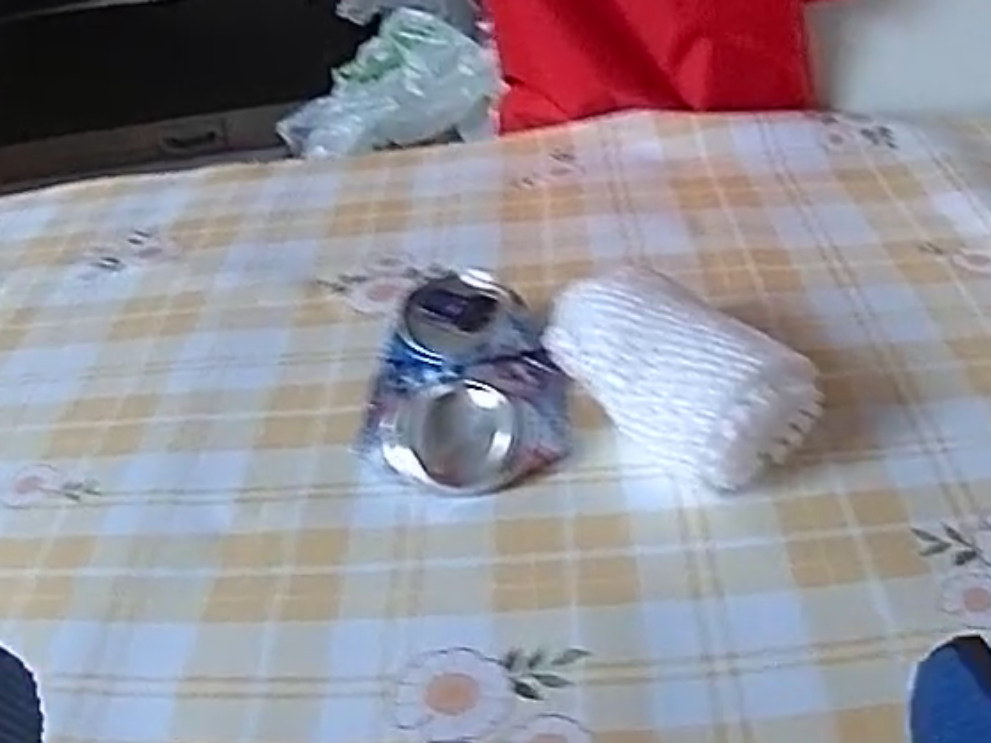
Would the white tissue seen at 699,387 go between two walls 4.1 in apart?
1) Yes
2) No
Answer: 1)
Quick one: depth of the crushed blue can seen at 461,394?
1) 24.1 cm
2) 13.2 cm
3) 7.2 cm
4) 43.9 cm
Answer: 4)
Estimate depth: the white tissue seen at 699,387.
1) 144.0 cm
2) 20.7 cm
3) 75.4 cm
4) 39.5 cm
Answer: 4)
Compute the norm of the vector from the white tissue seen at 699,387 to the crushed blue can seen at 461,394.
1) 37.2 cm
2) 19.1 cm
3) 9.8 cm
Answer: 3)
